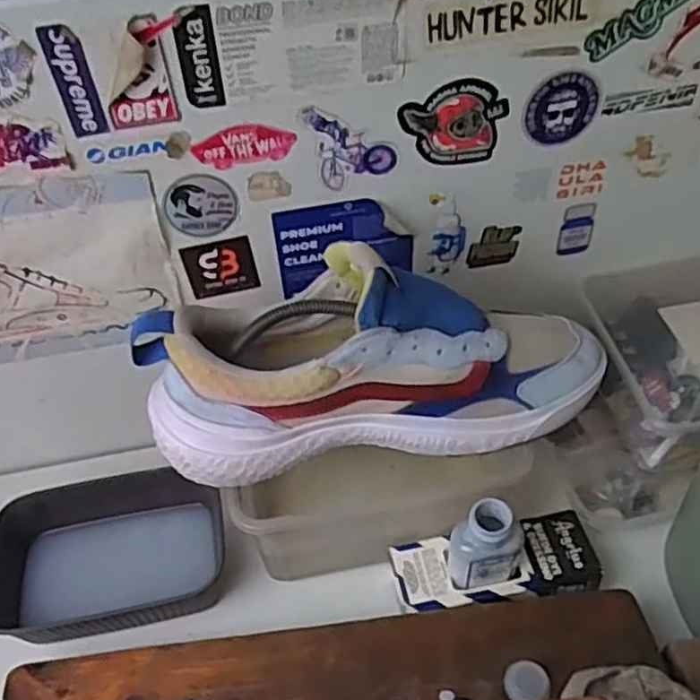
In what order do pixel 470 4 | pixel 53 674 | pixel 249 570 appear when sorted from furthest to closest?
1. pixel 249 570
2. pixel 53 674
3. pixel 470 4

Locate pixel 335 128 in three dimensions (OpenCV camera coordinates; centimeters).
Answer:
(-0.9, -13.9, 45.3)

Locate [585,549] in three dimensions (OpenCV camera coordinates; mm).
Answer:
(167, 142, 504)

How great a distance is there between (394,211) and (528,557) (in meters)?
0.263

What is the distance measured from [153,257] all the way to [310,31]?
0.602 feet

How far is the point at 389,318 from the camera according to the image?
1.327 feet

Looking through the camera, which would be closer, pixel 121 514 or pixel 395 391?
pixel 395 391

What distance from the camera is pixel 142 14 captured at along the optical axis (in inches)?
15.05

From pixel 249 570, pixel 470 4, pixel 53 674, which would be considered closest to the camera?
pixel 470 4

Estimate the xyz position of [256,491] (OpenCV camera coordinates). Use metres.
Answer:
(-0.073, 0.111, 0.557)

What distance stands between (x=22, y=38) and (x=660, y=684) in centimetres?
49.7

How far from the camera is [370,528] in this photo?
517mm

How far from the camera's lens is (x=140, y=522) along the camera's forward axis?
22.47 inches

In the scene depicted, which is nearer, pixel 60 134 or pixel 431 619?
pixel 60 134

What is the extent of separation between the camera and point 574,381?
474mm

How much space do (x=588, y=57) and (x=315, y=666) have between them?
0.420m

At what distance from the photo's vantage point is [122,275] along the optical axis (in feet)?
1.634

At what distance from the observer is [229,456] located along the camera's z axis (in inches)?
17.55

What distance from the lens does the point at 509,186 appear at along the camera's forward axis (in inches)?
20.12

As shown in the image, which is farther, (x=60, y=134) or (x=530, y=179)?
(x=530, y=179)

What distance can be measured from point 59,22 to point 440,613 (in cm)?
42.1

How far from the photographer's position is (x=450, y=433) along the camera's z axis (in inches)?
18.30

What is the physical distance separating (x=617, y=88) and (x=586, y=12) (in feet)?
0.196
